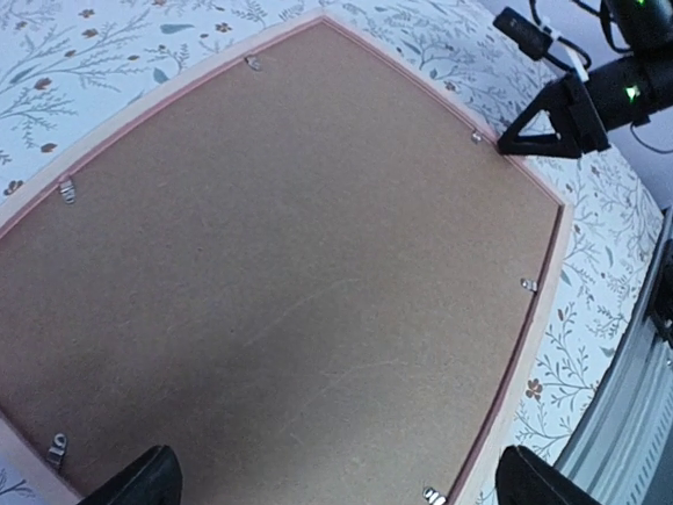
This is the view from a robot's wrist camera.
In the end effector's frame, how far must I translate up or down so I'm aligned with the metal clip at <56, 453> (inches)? down 2.2 in
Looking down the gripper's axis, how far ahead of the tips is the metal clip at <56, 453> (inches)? 1.3 in
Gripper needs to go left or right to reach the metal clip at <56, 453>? left
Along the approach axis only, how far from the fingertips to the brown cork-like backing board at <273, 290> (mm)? 134 mm
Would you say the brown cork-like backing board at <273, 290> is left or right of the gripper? left
